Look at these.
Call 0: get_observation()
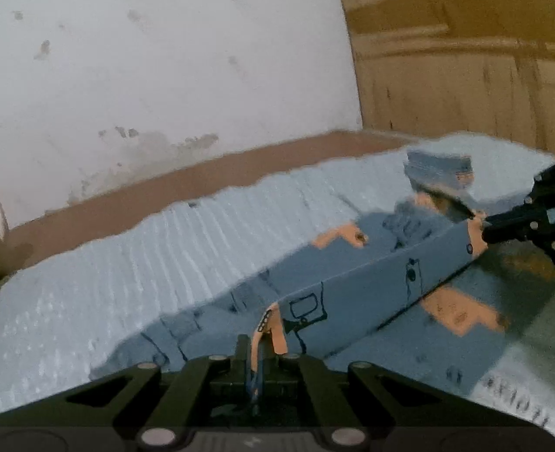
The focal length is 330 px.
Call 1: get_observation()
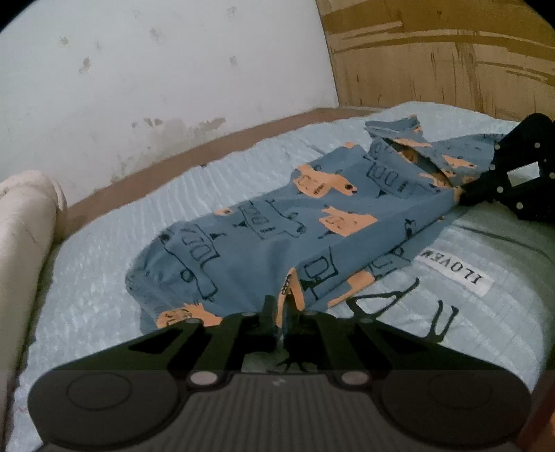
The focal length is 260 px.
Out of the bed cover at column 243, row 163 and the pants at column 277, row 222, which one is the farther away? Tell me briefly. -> The bed cover, by depth.
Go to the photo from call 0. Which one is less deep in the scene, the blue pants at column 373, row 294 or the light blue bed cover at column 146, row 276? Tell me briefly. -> Going with the blue pants.
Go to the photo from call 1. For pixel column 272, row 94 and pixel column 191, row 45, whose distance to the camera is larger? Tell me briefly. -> Pixel column 272, row 94.
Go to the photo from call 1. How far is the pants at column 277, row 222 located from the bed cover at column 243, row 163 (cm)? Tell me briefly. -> I'd say 29.9cm.
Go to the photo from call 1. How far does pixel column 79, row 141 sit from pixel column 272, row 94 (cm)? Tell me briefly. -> Roughly 111.3cm.
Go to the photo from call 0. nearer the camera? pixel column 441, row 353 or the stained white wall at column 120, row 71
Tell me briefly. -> Closer: pixel column 441, row 353
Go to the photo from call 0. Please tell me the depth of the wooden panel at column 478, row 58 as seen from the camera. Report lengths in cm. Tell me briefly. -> Around 82.8cm.
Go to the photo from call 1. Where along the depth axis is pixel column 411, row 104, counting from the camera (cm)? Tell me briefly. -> About 69.3cm from the camera.
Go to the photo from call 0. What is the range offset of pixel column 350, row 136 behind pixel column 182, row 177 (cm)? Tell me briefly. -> 20.4cm more distance.
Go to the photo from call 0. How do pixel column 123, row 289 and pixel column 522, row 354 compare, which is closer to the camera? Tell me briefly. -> The nearer one is pixel column 522, row 354.
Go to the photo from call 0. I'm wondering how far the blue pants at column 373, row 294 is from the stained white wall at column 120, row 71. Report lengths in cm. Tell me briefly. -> The distance is about 133.0cm.
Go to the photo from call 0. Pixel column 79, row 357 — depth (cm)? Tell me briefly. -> Close to 23.6cm.
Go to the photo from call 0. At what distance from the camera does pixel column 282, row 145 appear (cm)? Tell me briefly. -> 134.2cm or so.
